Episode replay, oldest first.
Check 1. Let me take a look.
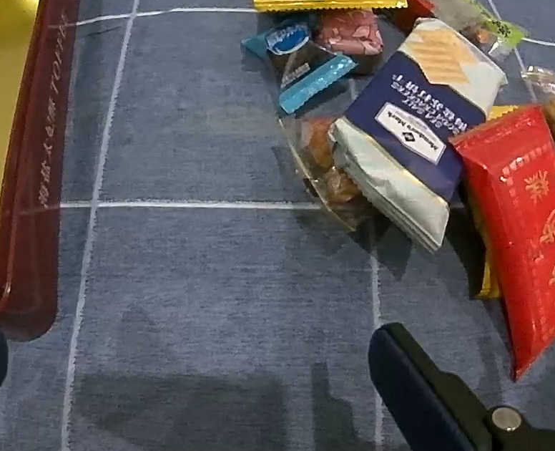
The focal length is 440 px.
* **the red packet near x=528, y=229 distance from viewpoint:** 16.4 centimeters.
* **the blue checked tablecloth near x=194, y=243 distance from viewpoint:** 18.5 centimeters.
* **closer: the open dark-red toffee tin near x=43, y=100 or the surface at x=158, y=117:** The open dark-red toffee tin near x=43, y=100.
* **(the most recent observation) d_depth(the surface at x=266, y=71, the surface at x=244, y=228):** 3.2 centimeters.
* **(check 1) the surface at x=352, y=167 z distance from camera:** 16.3 centimeters.
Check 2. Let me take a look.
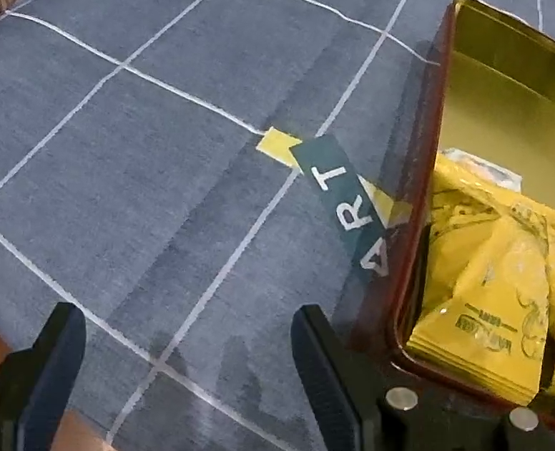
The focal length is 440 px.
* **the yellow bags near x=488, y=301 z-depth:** 15.5 centimeters.
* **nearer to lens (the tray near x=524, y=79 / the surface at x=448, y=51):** The surface at x=448, y=51.
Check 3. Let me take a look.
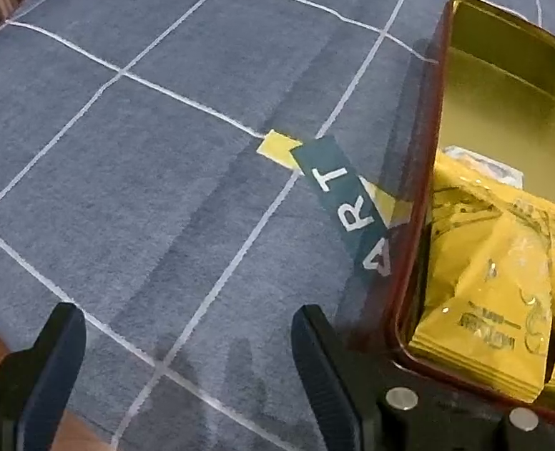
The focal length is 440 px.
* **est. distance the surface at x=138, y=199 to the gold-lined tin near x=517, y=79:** 27.9 centimeters.
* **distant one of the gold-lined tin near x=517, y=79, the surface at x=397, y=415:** The gold-lined tin near x=517, y=79.
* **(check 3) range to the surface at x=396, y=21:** 29.3 centimeters.
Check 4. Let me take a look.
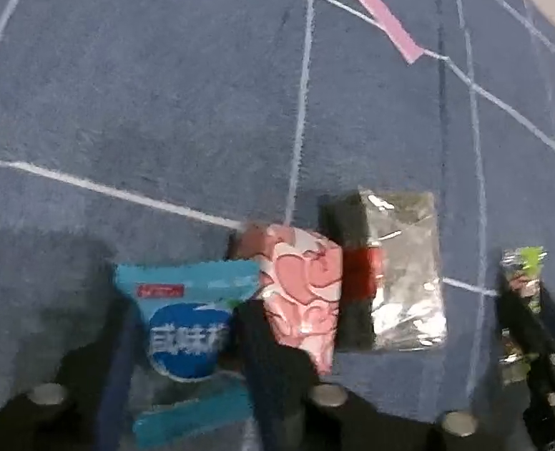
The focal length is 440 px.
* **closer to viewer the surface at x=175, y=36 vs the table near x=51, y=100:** The table near x=51, y=100.
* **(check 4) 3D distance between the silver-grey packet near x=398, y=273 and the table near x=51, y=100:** 13.8 centimeters.
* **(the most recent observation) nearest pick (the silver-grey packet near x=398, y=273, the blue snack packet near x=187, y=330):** The blue snack packet.
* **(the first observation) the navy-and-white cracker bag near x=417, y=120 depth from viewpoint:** 16.9 centimeters.
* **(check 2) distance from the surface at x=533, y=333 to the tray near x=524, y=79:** 20.6 centimeters.
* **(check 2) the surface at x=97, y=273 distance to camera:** 18.7 centimeters.
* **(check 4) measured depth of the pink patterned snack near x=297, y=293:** 13.8 centimeters.
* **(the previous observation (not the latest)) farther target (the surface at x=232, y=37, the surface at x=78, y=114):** The surface at x=232, y=37.
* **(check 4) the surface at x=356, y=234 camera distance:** 16.1 centimeters.
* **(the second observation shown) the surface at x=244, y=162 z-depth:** 22.3 centimeters.
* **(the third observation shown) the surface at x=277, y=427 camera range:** 16.9 centimeters.
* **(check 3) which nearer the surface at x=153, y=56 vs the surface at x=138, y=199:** The surface at x=138, y=199.
